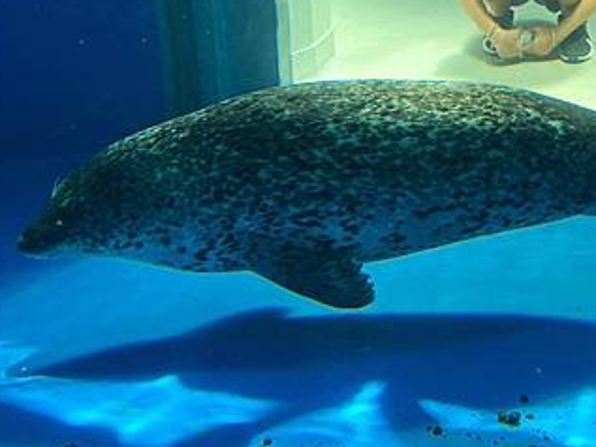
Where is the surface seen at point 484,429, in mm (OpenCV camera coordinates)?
(563, 622, 2401)

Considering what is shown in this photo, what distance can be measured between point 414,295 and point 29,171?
2604 millimetres

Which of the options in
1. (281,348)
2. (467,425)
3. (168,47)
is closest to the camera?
(467,425)

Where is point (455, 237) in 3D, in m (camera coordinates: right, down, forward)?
(0.54, 0.05, 2.70)

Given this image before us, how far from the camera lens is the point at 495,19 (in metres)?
4.98

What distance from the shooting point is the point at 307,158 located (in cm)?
256

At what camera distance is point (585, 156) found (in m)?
2.65

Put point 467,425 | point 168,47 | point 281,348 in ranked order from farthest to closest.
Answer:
point 168,47, point 281,348, point 467,425

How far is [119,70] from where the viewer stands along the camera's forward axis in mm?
4905

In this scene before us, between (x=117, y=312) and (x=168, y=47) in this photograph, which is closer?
(x=117, y=312)

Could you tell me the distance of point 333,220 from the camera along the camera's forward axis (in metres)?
2.56

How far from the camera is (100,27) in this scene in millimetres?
4801

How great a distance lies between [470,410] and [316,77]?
296 cm

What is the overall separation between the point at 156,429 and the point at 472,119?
1.40 meters

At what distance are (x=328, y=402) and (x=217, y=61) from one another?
2.70 meters

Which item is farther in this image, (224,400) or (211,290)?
(211,290)

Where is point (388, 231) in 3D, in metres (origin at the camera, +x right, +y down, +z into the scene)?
(0.30, 0.03, 2.60)

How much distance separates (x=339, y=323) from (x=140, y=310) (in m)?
0.82

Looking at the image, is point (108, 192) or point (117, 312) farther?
point (117, 312)

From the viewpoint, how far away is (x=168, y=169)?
2.67m

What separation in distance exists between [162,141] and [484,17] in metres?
2.94

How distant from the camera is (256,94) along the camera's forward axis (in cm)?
289

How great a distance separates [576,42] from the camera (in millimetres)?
4851
